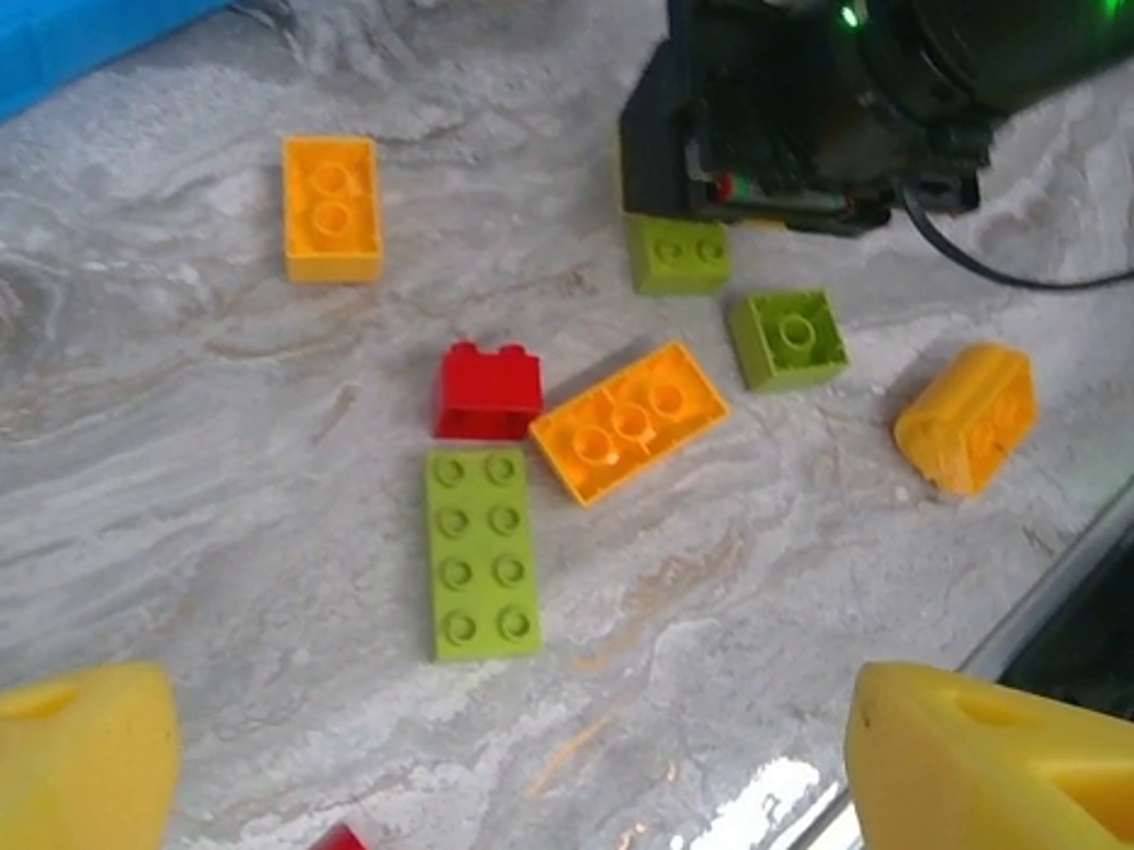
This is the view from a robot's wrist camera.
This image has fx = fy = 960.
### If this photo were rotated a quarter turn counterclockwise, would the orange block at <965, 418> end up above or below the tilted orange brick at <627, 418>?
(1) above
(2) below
1

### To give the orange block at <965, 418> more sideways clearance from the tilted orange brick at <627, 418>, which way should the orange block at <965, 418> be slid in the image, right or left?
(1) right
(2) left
1

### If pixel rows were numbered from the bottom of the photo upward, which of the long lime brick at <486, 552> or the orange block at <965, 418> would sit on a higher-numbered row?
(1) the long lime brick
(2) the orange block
2

